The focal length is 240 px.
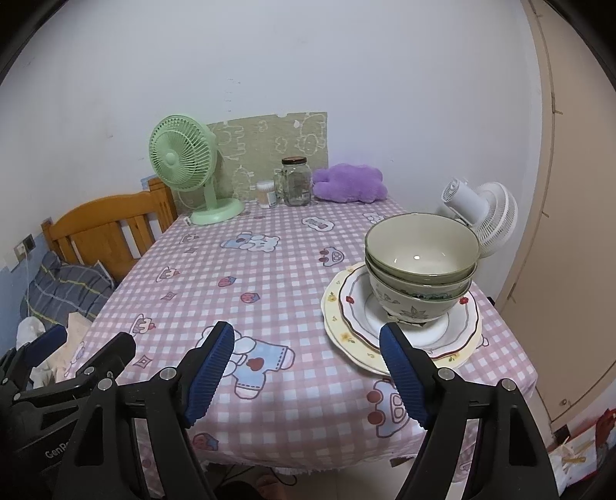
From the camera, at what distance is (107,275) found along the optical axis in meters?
0.817

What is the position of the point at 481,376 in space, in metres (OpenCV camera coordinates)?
(0.215, 0.138, 0.206)

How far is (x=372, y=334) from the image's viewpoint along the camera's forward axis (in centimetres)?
23.6

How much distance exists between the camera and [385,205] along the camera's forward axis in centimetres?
67.0

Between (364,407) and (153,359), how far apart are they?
275 mm

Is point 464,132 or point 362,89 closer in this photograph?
point 362,89

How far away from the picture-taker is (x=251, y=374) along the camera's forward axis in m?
0.248

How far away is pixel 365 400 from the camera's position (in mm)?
213

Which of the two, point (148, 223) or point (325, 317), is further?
point (148, 223)

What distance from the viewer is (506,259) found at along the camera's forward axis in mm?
952

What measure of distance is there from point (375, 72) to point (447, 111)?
299 mm

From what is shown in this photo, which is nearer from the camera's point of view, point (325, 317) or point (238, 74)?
point (325, 317)

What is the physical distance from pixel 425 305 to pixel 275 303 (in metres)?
0.217

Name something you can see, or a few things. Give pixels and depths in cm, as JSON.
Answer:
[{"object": "stacked bowls", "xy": [422, 265], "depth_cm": 26.1}, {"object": "jar", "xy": [295, 183], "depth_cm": 64.9}]

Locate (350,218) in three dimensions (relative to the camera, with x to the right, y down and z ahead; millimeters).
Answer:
(114, -115, 591)

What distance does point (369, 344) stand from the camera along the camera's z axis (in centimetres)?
22.4

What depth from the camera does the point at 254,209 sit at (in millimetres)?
692

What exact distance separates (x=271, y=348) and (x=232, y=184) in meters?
0.629
